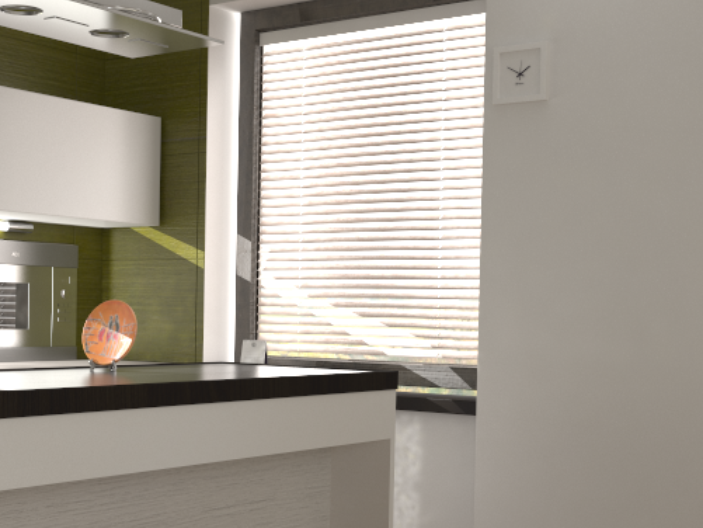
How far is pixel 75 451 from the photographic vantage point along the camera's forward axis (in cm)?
254

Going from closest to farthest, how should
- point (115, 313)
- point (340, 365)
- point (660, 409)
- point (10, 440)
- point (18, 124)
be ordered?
point (10, 440) → point (115, 313) → point (660, 409) → point (18, 124) → point (340, 365)

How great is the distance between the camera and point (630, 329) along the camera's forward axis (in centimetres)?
377

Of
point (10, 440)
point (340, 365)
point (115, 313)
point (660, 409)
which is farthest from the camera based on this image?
point (340, 365)

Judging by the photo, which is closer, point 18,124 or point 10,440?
point 10,440

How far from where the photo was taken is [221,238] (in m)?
4.92

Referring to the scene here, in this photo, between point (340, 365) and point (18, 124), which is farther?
point (340, 365)

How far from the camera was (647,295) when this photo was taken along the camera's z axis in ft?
12.3

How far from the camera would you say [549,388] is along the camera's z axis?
3909 millimetres

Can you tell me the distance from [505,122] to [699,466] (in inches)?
47.8

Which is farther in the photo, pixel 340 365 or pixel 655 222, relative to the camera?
pixel 340 365

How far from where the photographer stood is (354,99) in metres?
4.71

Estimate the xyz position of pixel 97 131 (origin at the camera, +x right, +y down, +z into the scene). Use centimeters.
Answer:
(-96, -50, 467)

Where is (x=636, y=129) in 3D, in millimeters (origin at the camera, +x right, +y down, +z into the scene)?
(837, -392, 3797)

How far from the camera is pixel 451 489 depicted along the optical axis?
13.8 feet

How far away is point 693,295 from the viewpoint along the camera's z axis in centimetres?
368

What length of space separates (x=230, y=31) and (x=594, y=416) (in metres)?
2.18

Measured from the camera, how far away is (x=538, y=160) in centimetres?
397

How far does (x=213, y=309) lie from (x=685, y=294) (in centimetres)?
192

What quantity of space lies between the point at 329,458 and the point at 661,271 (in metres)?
1.12

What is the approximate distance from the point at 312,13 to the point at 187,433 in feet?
7.82

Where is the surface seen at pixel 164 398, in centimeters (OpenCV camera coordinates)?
(-42, 30, 276)

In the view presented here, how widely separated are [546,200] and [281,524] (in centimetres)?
131
